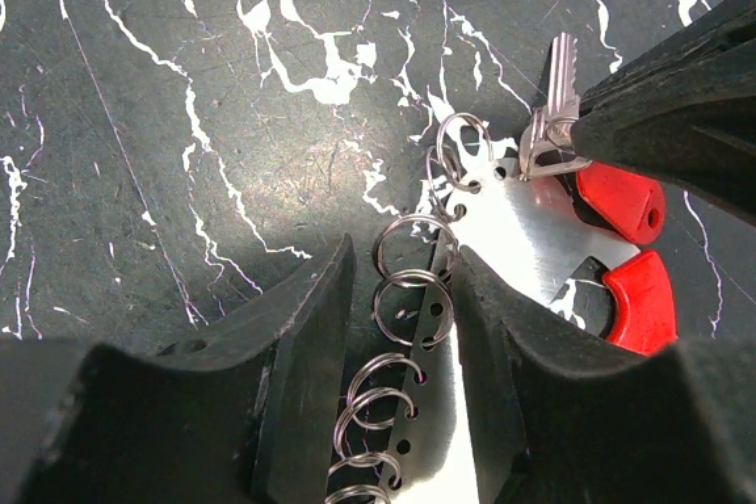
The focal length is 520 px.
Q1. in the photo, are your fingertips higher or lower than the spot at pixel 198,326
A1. higher

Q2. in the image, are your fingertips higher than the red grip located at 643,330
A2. yes

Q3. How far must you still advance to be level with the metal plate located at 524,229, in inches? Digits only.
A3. 0.5

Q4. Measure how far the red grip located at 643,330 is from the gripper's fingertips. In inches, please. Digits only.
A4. 3.2

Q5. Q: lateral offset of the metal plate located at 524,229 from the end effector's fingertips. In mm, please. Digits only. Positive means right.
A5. 39

